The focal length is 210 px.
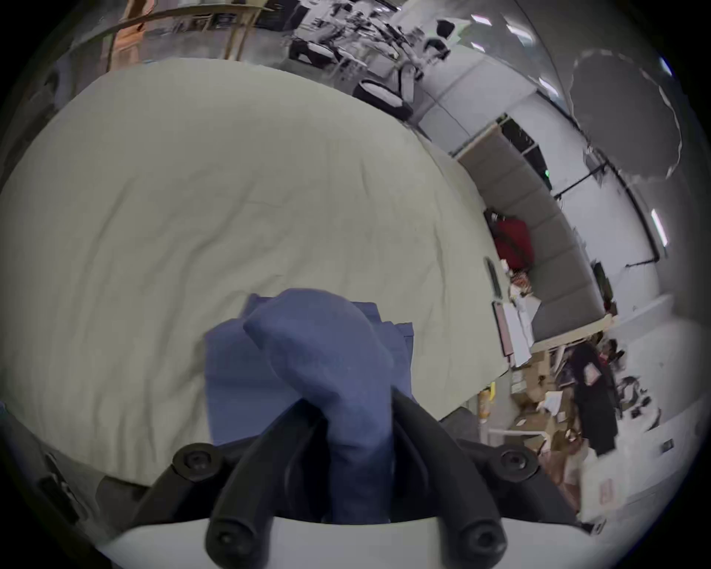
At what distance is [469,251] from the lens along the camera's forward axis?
56.5 cm

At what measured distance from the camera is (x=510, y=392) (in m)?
1.356

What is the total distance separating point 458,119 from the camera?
2.031m

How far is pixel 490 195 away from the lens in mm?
893

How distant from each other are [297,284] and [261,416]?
0.152 metres

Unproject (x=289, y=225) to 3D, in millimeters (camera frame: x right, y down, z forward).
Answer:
(-90, -82, 272)

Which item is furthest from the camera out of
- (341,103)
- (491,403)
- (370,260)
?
(491,403)

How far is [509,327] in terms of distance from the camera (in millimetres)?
543

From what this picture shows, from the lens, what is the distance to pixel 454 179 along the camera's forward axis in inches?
32.09

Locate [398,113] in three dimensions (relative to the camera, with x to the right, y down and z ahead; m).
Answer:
(0.477, -1.913, 1.816)

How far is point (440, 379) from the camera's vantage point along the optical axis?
12.29 inches

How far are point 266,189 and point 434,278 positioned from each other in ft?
1.133

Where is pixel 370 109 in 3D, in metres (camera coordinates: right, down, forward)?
(0.066, -0.779, 0.719)

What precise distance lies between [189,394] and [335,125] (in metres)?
0.641

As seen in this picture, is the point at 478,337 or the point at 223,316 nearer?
the point at 223,316

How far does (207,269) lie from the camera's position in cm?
19.4

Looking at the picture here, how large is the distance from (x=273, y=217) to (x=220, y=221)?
0.072 meters

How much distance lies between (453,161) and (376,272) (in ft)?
3.625

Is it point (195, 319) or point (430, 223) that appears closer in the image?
point (195, 319)

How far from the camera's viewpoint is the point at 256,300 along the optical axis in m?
0.211

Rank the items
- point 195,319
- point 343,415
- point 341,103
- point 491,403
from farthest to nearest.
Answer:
point 491,403 > point 341,103 > point 195,319 > point 343,415

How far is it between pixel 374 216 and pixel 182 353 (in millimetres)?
359

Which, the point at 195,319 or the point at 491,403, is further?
the point at 491,403
